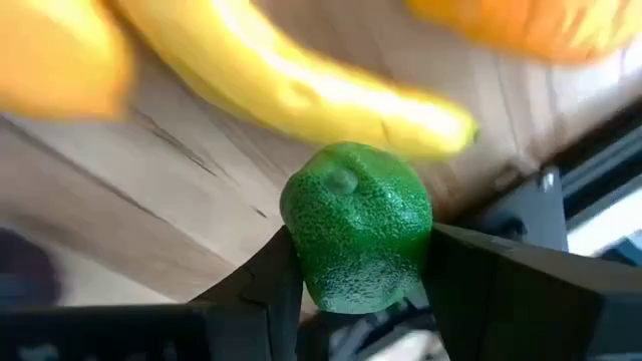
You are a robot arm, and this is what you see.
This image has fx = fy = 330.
dist the green lime at (x=356, y=221) to the orange fruit at (x=522, y=25) (cm): 9.4
the yellow banana at (x=301, y=80) depth estimate (cm): 11.1
object width the green lime at (x=356, y=221) (cm): 4.0
deeper object, the green lime at (x=356, y=221) vs the orange fruit at (x=522, y=25): orange fruit
